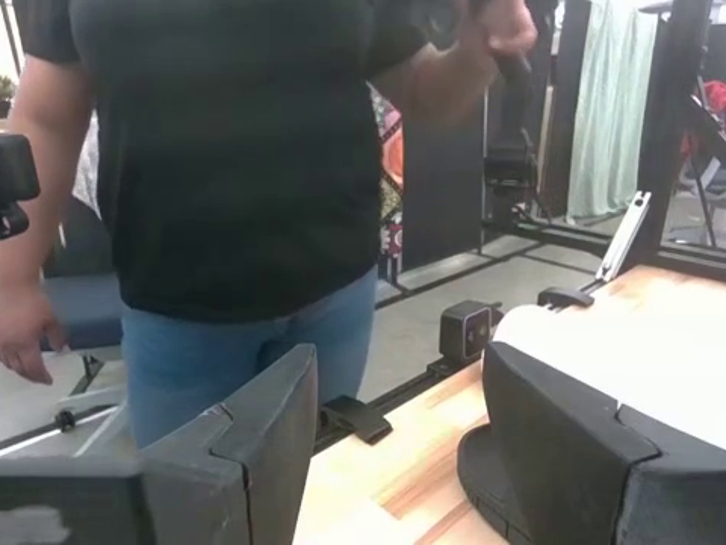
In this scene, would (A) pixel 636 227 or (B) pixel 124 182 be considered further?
(A) pixel 636 227

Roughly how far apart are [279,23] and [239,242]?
219mm

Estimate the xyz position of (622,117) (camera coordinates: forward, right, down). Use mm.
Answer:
(3610, 1893, -1132)

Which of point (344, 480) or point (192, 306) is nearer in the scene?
point (344, 480)

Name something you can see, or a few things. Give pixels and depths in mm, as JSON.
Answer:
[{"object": "person", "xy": [233, 180], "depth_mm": 496}]

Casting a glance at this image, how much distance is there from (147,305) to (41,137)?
199 mm

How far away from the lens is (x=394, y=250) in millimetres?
3163

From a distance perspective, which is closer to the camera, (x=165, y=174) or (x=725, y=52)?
(x=165, y=174)

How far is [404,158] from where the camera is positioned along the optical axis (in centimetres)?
300.1

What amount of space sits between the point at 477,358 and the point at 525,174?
1.680ft

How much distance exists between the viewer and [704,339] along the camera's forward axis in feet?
1.70

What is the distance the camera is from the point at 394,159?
114.61 inches

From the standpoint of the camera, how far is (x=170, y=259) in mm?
514

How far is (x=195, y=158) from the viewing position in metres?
0.48

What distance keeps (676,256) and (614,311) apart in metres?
0.23

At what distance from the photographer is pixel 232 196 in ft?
1.64

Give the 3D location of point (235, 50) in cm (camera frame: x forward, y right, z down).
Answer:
(46.0, -12.0, -20.7)

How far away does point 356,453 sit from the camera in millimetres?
356
